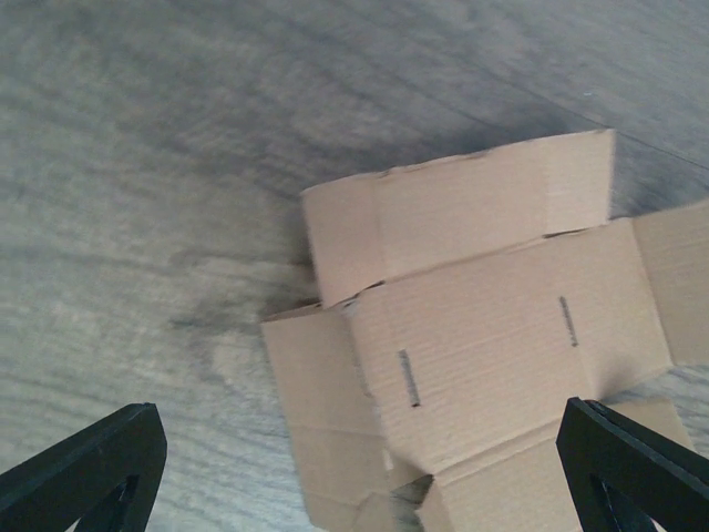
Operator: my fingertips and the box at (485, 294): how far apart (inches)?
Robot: 6 in.
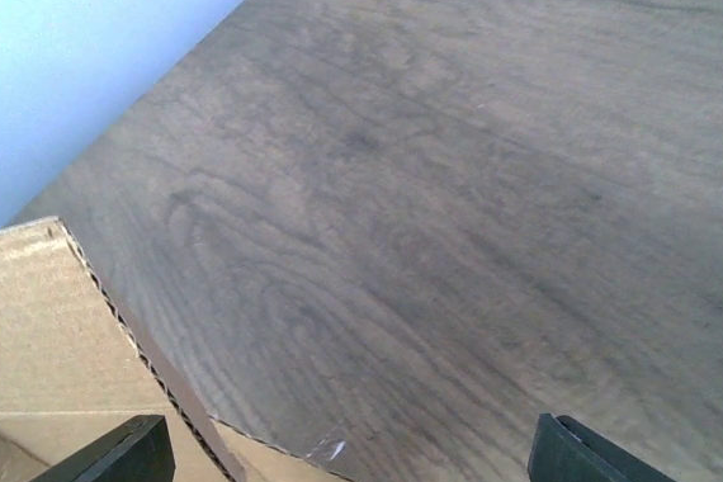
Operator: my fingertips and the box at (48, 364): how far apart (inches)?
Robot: 3 in.
